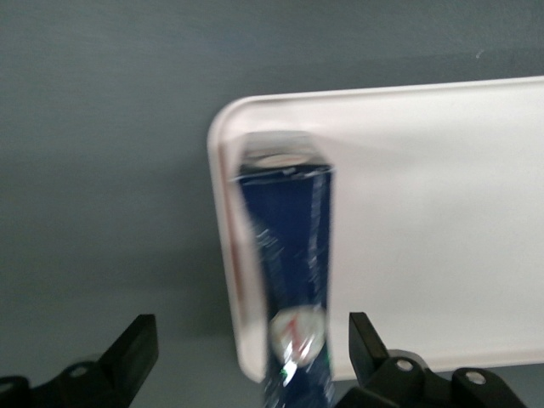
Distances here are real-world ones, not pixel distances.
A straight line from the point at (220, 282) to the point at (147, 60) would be 17.8 centimetres long.
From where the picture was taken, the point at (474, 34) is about 22.2 centimetres away.
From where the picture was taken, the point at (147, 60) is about 22.7 centimetres away.
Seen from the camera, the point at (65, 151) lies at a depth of 24.7 centimetres.
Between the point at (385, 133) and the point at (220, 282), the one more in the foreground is the point at (385, 133).
